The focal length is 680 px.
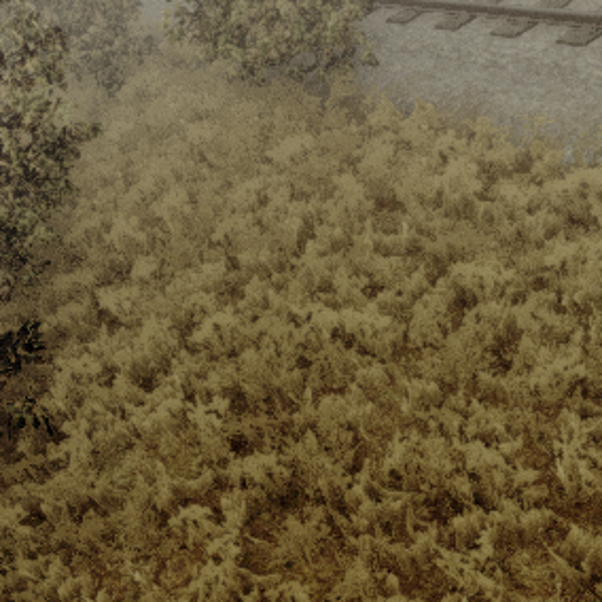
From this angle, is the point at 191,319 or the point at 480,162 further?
the point at 480,162

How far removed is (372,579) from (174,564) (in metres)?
1.82

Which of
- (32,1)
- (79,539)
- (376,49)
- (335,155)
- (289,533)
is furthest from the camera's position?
(32,1)

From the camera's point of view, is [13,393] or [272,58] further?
[272,58]

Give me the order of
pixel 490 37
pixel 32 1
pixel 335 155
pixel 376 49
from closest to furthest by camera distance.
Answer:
pixel 335 155, pixel 490 37, pixel 376 49, pixel 32 1

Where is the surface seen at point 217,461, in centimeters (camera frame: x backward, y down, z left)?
(-631, 148, 81)

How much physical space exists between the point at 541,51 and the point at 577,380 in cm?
525

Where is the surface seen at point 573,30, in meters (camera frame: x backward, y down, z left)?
(-9.53, -3.65, -3.58)

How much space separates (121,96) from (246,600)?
34.3 ft

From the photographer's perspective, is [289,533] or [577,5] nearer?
[289,533]

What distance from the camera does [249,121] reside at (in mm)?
10609

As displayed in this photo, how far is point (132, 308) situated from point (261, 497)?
3.28 meters

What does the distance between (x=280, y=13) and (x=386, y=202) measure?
133 inches

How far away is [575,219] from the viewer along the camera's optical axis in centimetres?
786

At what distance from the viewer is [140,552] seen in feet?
18.5

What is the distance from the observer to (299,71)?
34.9ft

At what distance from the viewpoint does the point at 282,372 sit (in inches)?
257

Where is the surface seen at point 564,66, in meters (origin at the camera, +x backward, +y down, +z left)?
(-9.13, -3.03, -3.32)

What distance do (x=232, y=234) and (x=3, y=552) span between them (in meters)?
4.40

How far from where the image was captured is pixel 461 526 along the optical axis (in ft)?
17.2

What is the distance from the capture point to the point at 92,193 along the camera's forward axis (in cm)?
1059

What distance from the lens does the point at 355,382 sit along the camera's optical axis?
644 cm

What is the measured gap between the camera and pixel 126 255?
9002 millimetres
